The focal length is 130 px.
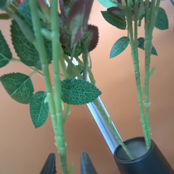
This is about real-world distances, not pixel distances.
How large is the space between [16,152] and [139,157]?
0.324 meters

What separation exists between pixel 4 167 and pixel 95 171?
36.8 cm

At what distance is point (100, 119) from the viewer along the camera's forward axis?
1.735 feet

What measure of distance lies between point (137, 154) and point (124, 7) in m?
0.202

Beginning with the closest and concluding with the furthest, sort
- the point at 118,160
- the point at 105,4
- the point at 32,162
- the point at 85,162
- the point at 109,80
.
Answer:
1. the point at 85,162
2. the point at 105,4
3. the point at 118,160
4. the point at 32,162
5. the point at 109,80

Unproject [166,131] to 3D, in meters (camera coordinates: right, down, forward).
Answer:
(0.224, 0.121, 0.408)

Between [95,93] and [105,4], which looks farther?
[105,4]

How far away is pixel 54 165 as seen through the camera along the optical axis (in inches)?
3.18

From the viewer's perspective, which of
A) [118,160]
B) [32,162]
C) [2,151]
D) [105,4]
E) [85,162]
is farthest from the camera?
[32,162]

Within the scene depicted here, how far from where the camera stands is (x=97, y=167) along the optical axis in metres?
0.480

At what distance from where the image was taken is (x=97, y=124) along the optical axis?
53.4cm

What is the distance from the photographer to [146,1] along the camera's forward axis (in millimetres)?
136

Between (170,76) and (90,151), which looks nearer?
(170,76)

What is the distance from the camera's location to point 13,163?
33.0 cm

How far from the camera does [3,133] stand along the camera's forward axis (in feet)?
1.095

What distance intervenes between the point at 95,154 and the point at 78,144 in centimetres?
8.4

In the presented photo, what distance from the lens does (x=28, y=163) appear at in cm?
35.1

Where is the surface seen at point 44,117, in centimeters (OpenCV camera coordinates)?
(-3.5, 2.3, 9.9)

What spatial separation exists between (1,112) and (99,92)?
1.226ft

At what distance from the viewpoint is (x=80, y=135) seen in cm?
47.7

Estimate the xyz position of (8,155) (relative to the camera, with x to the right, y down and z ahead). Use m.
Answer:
(-0.223, 0.181, 0.328)

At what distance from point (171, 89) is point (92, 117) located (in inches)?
10.99

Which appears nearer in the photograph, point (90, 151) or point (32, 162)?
point (32, 162)
